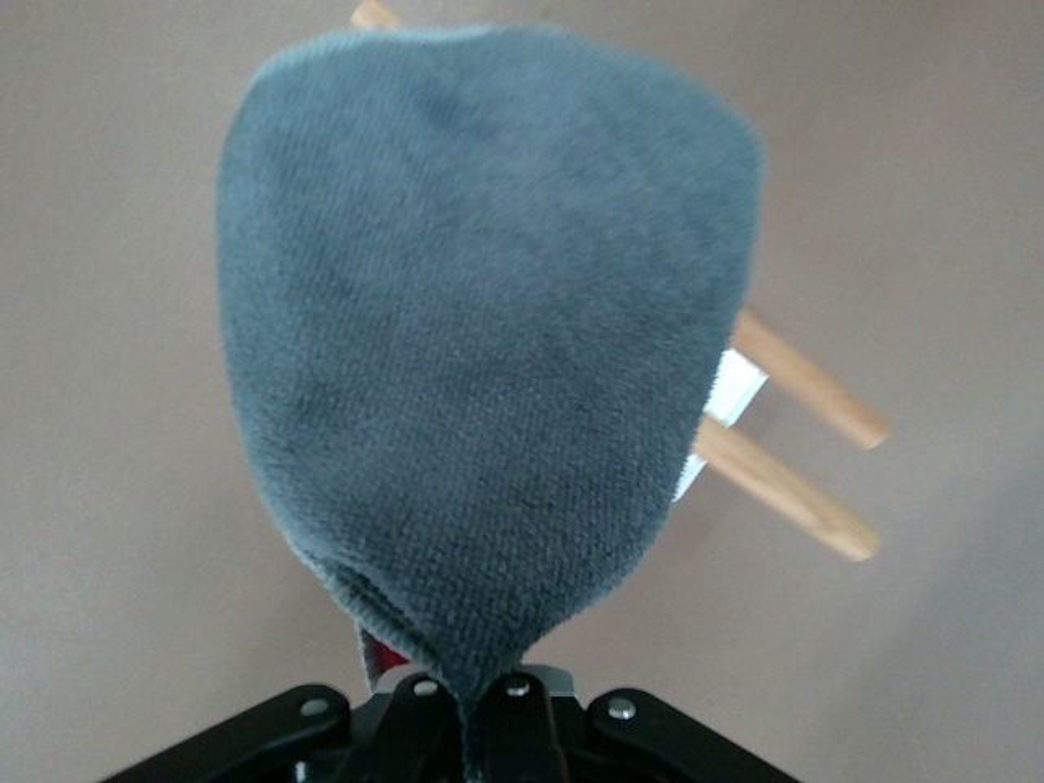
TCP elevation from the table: 16 cm
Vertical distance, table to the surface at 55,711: 0 cm
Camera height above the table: 30 cm
